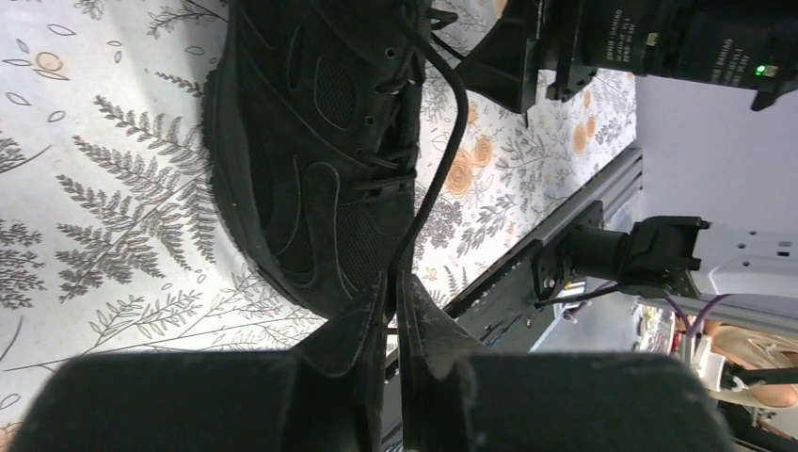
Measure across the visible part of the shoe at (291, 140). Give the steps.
Actual span: about 11.1 cm
Edges: (203, 121), (414, 167)
Span in the image = sqrt((414 - 203)^2 + (167 - 121)^2) = 216 px
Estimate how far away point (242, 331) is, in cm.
23.5
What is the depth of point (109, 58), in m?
0.177
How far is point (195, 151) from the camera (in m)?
0.206
